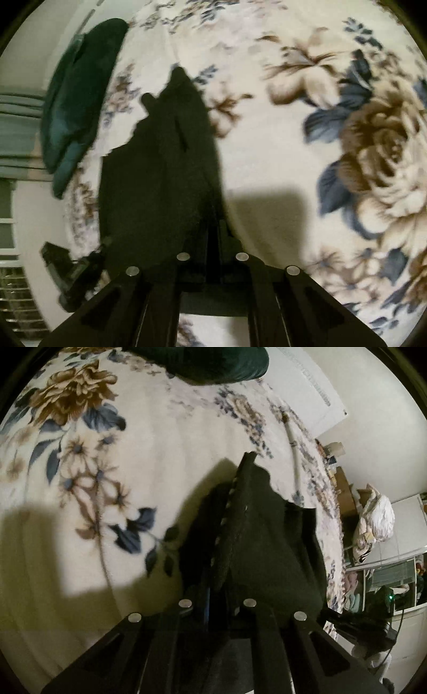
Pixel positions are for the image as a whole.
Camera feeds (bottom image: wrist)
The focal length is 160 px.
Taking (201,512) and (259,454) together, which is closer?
(201,512)

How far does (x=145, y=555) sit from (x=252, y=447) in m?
0.27

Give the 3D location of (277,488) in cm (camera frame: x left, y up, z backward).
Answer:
(-11.9, 7.8, -29.8)

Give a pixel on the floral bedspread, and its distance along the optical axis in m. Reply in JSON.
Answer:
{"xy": [133, 453], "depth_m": 0.137}

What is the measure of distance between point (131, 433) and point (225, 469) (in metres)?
0.13

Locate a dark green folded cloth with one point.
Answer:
[221, 360]

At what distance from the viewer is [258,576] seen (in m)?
0.18

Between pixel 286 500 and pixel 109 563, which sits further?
pixel 286 500

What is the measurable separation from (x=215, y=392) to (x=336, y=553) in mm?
653

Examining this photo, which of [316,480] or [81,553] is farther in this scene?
[316,480]

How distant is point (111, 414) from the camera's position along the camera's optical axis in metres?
0.12

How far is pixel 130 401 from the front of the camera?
0.462ft

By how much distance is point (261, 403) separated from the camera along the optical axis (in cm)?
43.7

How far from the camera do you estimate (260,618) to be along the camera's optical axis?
66 millimetres

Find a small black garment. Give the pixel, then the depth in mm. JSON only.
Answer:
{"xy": [255, 533], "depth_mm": 203}

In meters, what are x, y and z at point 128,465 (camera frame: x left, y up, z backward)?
(0.085, 0.060, -0.132)

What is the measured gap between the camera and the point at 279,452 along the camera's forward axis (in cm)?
36.3

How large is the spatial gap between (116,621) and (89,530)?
7.6 centimetres

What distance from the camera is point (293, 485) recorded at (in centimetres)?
35.6

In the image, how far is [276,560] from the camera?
0.20m
